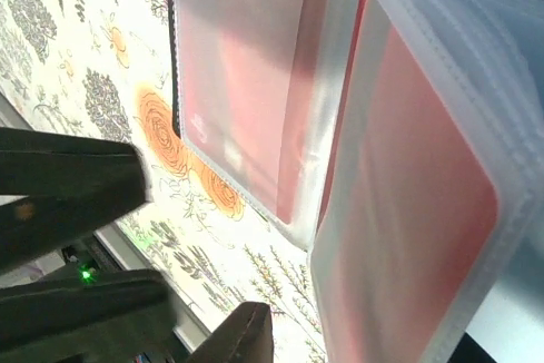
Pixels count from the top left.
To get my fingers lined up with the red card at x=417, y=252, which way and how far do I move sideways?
It's 1.1 cm right.
